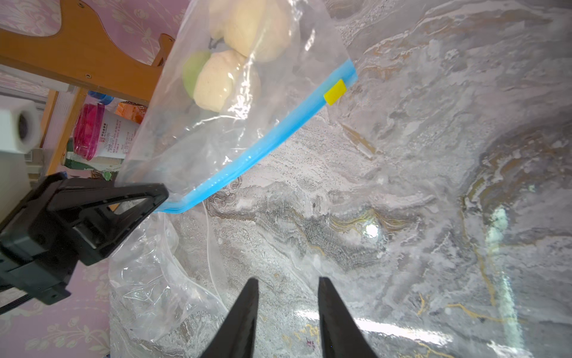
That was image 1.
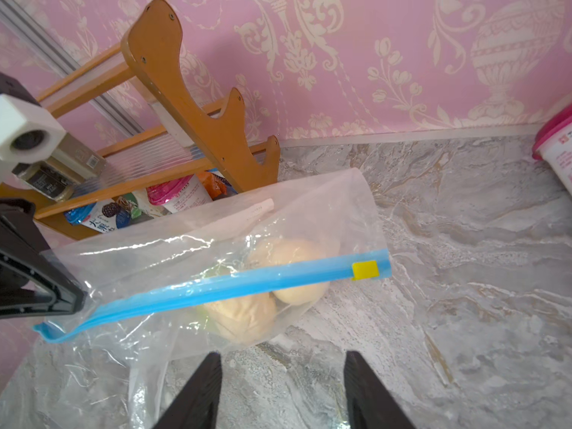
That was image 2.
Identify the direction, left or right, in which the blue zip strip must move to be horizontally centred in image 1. Right
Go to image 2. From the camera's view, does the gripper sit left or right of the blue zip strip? Right
